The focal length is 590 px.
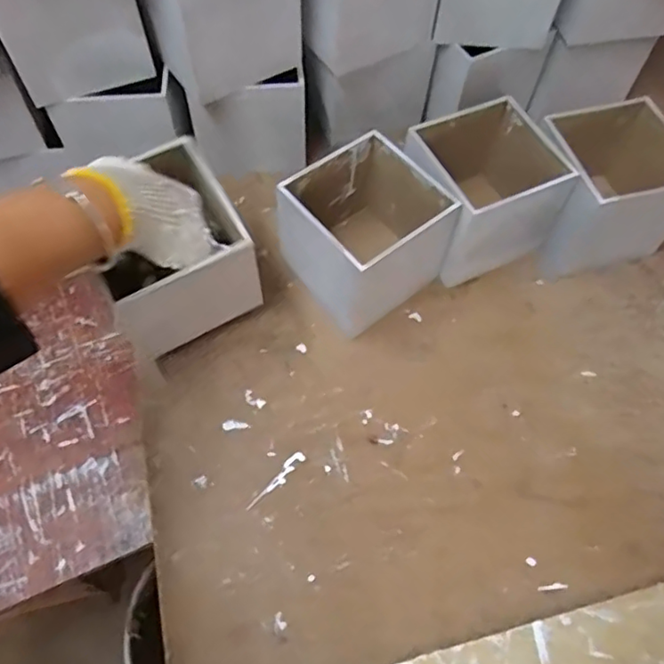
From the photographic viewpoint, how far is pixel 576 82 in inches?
26.54

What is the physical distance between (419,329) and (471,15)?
310 millimetres

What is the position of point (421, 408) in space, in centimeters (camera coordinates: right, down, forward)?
(7.8, 6.6, 51.6)

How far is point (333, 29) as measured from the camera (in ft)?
1.741

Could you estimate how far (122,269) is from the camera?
510 mm

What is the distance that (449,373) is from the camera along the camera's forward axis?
1.751ft

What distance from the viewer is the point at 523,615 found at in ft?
1.436

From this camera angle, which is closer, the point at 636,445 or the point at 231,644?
the point at 231,644

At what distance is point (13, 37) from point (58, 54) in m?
0.035

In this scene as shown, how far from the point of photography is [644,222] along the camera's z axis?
542mm

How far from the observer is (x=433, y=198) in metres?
0.506

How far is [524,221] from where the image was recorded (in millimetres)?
537

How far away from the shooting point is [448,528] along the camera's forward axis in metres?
0.468

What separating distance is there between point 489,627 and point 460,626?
0.84 inches

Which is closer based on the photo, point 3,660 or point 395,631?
point 395,631

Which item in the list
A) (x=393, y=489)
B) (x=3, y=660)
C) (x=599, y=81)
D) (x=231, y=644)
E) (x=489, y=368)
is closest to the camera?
(x=231, y=644)

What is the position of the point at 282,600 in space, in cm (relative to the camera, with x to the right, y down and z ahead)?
(-3.7, 20.0, 44.0)

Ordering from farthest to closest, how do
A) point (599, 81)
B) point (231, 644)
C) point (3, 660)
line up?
point (3, 660), point (599, 81), point (231, 644)

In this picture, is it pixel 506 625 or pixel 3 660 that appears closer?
pixel 506 625

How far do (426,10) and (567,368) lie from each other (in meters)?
0.363

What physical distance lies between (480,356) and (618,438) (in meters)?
0.135

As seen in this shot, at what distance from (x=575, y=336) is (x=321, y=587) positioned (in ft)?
1.057

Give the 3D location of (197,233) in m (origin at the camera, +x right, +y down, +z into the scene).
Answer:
(-0.097, -0.070, 0.423)
